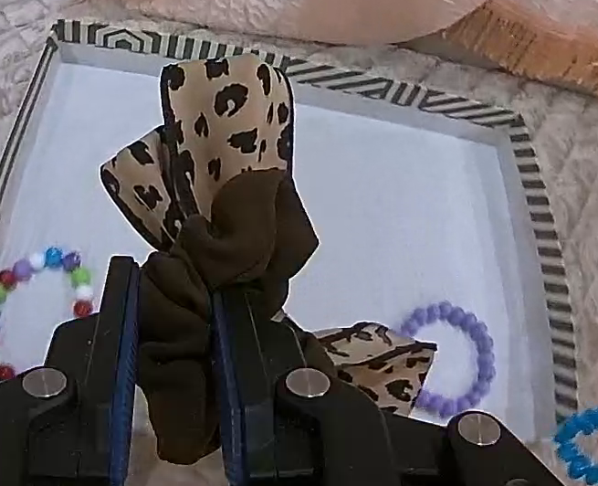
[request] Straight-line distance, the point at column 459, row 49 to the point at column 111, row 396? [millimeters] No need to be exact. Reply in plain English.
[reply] The distance of the point at column 459, row 49 from the point at column 111, row 396 is about 427mm.
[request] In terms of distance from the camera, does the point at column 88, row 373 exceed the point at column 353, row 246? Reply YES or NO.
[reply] NO
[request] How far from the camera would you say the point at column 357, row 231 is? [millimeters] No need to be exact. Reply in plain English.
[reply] By my estimate, the point at column 357, row 231 is 340mm from the camera.
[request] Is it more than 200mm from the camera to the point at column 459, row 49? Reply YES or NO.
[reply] YES
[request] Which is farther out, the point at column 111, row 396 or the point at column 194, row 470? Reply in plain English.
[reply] For the point at column 111, row 396 versus the point at column 194, row 470, the deeper object is the point at column 194, row 470.
